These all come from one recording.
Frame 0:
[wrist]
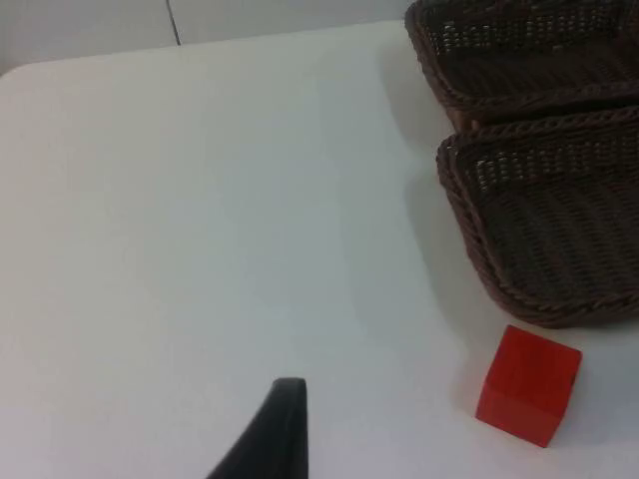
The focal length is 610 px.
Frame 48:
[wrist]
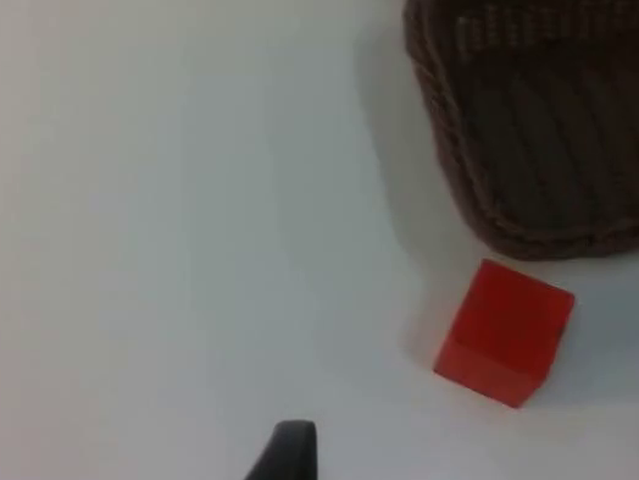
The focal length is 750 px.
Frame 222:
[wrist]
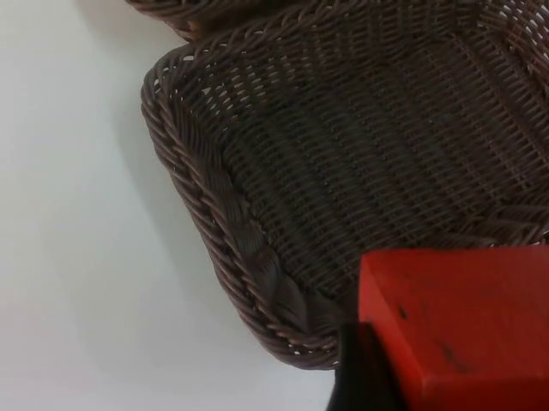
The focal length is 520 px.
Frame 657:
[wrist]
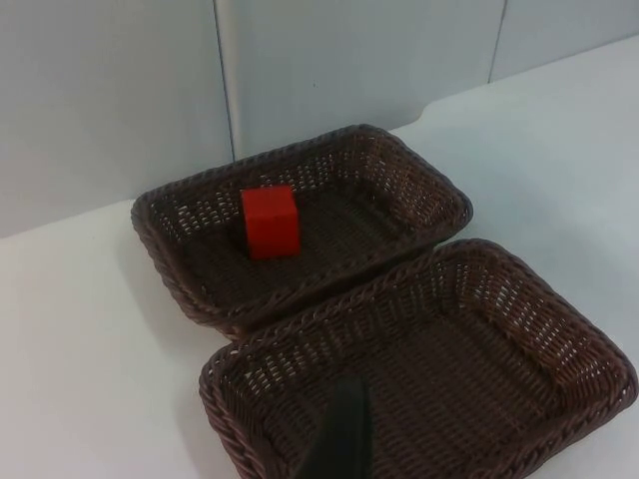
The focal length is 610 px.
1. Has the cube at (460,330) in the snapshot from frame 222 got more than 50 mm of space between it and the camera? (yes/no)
Yes.
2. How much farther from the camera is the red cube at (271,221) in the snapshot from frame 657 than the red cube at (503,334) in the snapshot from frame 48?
220 mm.
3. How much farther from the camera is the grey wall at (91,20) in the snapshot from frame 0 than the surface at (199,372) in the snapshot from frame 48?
313 mm.
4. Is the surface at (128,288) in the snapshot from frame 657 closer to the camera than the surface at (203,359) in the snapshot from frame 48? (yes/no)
No.
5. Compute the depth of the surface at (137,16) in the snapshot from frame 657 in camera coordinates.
571 mm.
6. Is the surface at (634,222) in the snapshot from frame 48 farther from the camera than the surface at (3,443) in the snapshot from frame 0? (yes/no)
No.
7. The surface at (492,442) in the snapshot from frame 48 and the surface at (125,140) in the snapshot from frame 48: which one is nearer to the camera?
The surface at (492,442) in the snapshot from frame 48.
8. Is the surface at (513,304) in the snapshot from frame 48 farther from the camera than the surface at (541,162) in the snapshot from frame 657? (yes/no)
No.
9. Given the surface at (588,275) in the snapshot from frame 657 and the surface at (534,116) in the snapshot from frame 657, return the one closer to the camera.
The surface at (588,275) in the snapshot from frame 657.
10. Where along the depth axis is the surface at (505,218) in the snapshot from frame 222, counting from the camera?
319 mm.
